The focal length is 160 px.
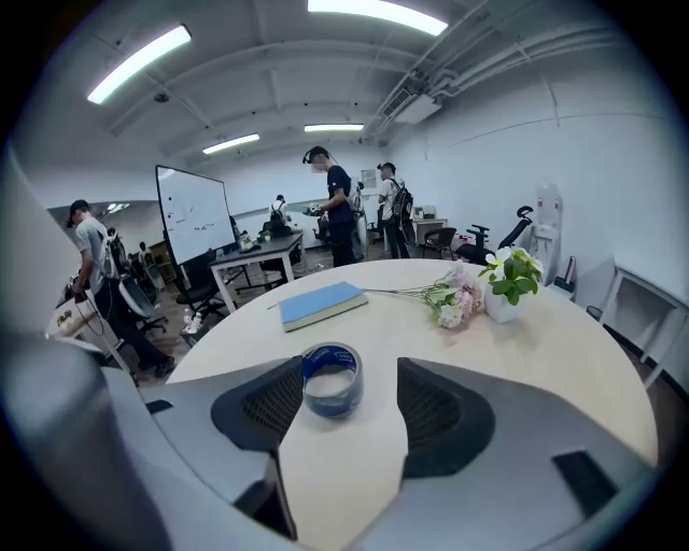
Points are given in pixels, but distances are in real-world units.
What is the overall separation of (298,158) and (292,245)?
150.09 inches

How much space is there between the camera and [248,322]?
384 mm

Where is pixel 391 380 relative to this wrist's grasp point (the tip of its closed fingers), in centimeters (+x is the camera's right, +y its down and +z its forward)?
(6.9, 8.9, 10.1)

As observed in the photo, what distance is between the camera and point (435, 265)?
0.583 meters

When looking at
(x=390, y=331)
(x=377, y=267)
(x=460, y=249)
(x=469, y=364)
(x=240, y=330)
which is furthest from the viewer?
(x=460, y=249)

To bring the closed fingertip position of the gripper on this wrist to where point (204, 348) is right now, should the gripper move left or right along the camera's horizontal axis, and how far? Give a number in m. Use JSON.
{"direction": "left", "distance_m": 0.330}

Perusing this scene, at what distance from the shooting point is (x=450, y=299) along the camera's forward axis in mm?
277

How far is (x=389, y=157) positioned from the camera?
4.233m

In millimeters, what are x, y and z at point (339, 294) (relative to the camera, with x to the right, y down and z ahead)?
(-22, 37, 434)

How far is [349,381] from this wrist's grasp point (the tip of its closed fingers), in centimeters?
14.2

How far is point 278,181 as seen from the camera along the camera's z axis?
3.859 m

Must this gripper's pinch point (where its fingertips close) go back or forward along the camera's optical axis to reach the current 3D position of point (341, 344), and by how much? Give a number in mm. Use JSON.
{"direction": "forward", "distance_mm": 121}

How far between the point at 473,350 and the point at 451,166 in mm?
3567

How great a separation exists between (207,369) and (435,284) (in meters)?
0.514

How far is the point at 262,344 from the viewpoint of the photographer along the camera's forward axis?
11.92 inches

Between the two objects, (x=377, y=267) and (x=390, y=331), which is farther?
(x=377, y=267)

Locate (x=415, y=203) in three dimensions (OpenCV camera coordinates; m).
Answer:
(1.705, -1.952, 3.753)

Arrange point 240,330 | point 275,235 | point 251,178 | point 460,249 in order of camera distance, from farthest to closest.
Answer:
point 251,178, point 275,235, point 460,249, point 240,330

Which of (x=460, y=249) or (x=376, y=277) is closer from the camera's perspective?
(x=376, y=277)

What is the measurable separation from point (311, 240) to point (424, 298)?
4.579m

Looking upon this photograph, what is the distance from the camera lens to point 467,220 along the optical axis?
7.880 ft

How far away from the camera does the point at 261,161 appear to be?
355.1cm

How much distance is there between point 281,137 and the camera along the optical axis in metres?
3.223

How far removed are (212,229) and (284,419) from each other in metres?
2.370

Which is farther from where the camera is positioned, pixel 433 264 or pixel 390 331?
pixel 433 264

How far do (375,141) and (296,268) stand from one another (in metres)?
4.439

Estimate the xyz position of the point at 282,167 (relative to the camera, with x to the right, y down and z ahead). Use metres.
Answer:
(-1.777, -3.092, 3.750)
